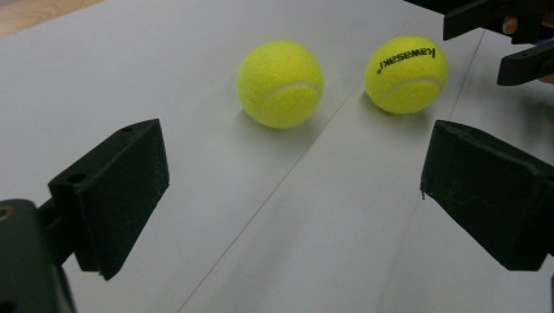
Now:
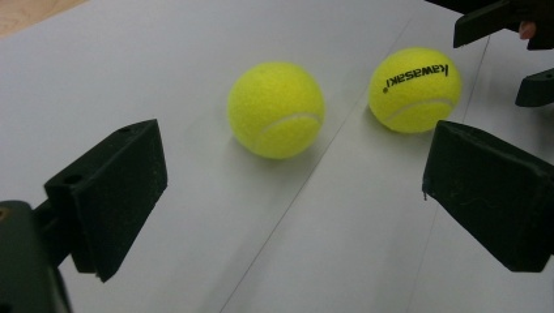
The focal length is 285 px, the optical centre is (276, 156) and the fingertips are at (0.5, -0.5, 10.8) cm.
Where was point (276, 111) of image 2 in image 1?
[280, 79]
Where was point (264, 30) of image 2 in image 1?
[271, 26]
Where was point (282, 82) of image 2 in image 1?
[286, 55]
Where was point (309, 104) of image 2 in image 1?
[309, 75]
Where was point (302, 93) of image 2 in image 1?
[303, 64]
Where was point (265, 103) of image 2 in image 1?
[271, 72]
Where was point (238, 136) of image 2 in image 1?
[246, 105]
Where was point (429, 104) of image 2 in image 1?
[418, 83]
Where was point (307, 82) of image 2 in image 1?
[308, 57]
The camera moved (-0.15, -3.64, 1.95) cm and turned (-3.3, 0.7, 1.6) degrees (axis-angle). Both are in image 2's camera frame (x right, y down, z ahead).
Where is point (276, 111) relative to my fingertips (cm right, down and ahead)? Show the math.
In image 1: (280, 79)
Lens distortion: small
With the camera's turn undone = (280, 79) rotated by (3.3, -0.7, -1.6) degrees = (274, 61)
Disparity in y = 61 − 111 = -50 px
Pixels from centre = 61 − 156 = -95 px
Depth = (focal length × move down − pixels from centre × move ahead) ÷ disparity = (285 × (-3.64) − (-95) × 1.95) ÷ (-50) = (-1037.4 − (-185.25)) ÷ (-50) = -852.15 ÷ (-50) = 17.0 cm
Right of the camera = (x − centre x) × depth ÷ focal length = (276 − 276) × 17.0 ÷ 285 = 0.0 cm
Down from the camera = (y − centre y) × depth ÷ focal length = (111 − 156) × 17.0 ÷ 285 = -2.7 cm
Offset = (right, down, depth) − fingertips = (0.0, -2.7, 17.0) − (0.5, -0.5, 10.8) = (-0.5, -2.2, 6.2) cm
Between the fingers? no
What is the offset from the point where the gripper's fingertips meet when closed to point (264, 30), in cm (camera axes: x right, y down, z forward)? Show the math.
In image 1: (271, 26)
Lens distortion: small
With the camera's turn undone = (271, 26) rotated by (3.3, -0.7, -1.6) degrees = (263, 6)
Disparity in y = 6 − 30 = -24 px
Pixels from centre = 6 − 156 = -150 px
Depth = (focal length × move down − pixels from centre × move ahead) ÷ disparity = (285 × (-3.64) − (-150) × 1.95) ÷ (-24) = (-1037.4 − (-292.5)) ÷ (-24) = -744.9 ÷ (-24) = 31.0 cm
Right of the camera = (x − centre x) × depth ÷ focal length = (264 − 276) × 31.0 ÷ 285 = -1.3 cm
Down from the camera = (y − centre y) × depth ÷ focal length = (30 − 156) × 31.0 ÷ 285 = -13.7 cm
Offset = (right, down, depth) − fingertips = (-1.3, -13.7, 31.0) − (0.5, -0.5, 10.8) = (-1.8, -13.2, 20.2) cm
Between the fingers? no
